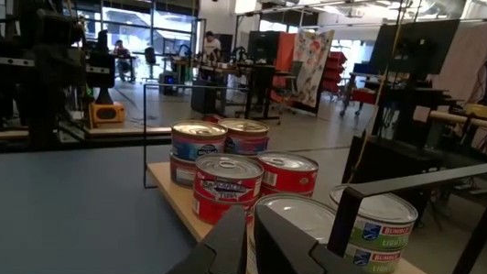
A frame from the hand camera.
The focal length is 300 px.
[INFO] gripper opening for the red-sided tin at 229,174: 7.6 centimeters
[INFO] depth reading for the gold lid at 241,125: 50.1 centimeters
